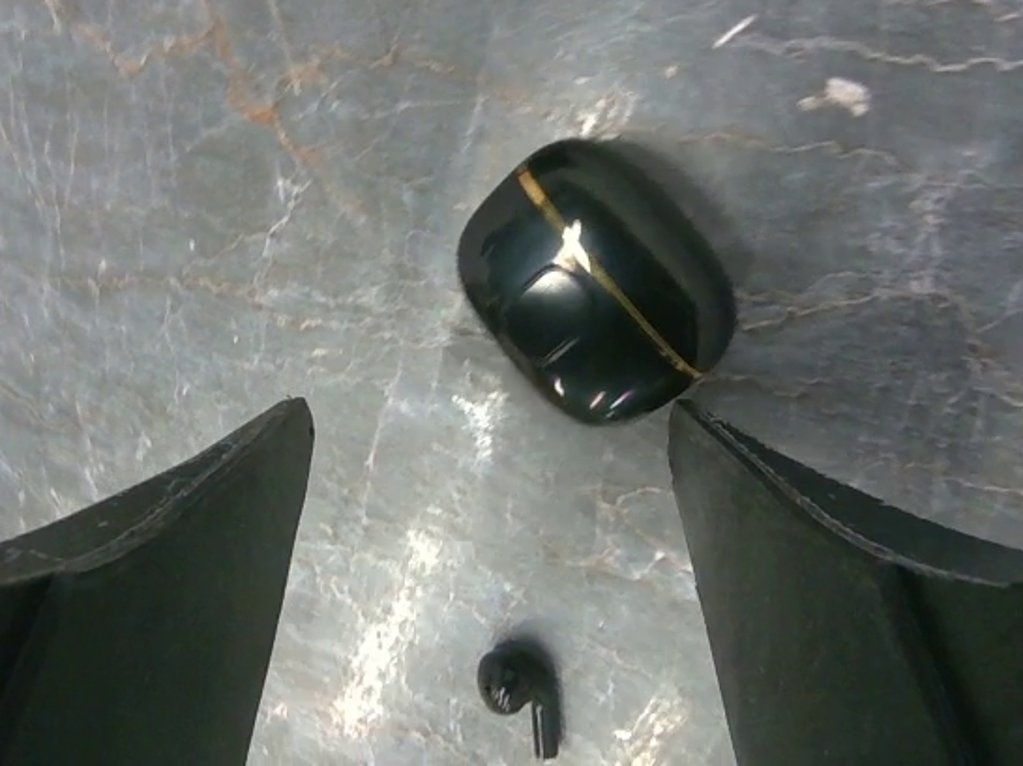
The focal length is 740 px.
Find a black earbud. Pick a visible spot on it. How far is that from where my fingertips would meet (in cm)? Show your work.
Where the fingertips would meet: at (489, 420), depth ≈ 14.9 cm
Black earbud: at (516, 673), depth ≈ 17.8 cm
Forward = object depth − fingertip depth = 17.8 − 14.9 = 2.9 cm
Right of the fingertips ≈ 0.6 cm
Down from the fingertips ≈ 6.6 cm
Distance = √(forward² + right² + down²) = √(2.9² + 0.6² + 6.6²) = 7.2 cm
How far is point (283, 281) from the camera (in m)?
0.193
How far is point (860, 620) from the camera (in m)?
0.072
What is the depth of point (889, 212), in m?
0.130
